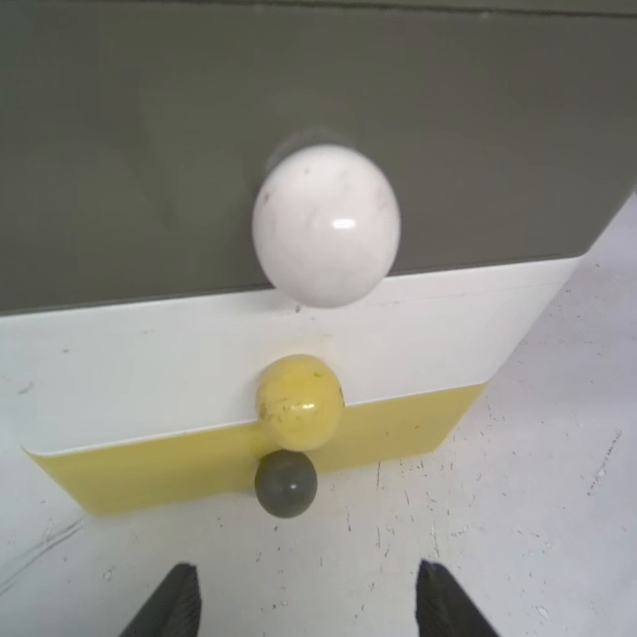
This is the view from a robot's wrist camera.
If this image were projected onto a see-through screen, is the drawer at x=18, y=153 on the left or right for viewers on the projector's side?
left

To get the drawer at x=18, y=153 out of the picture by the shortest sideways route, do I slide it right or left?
left

